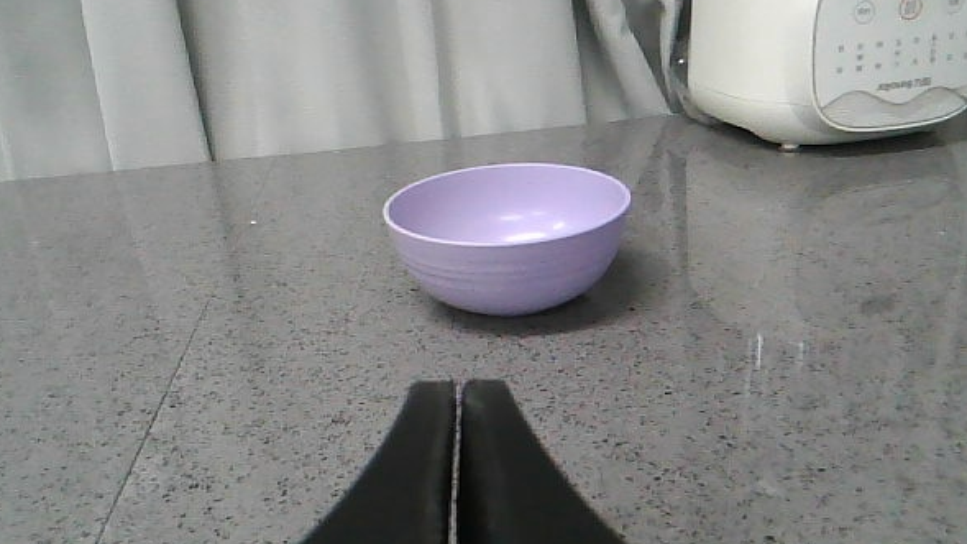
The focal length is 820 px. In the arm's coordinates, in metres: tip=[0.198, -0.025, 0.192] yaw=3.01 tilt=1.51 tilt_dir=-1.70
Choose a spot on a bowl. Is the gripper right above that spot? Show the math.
Bowl: at (544, 250)
Going straight down, the gripper lands: below the picture
Error right in the picture ≈ 0.042 m
Error up in the picture ≈ 0.256 m
Picture right, in the arm's axes = (cos(yaw), sin(yaw)) = (cos(3.01), sin(3.01)) = (-0.991, 0.131)
Picture up, in the arm's axes = (-sin(yaw), cos(yaw)) = (-0.131, -0.991)
Move = error right · picture right + error up · picture up = 0.042 · (-0.991, 0.131) + 0.256 · (-0.131, -0.991) = (-0.075, -0.248) m
Target = tip + move = (0.198, -0.025) + (-0.075, -0.248) = (0.123, -0.273) m
Length of the move = √((-0.075)² + (-0.248)²) = 0.259 m
Lined up (within 0.02 m)? 0.259 ≥ 0.02, so no
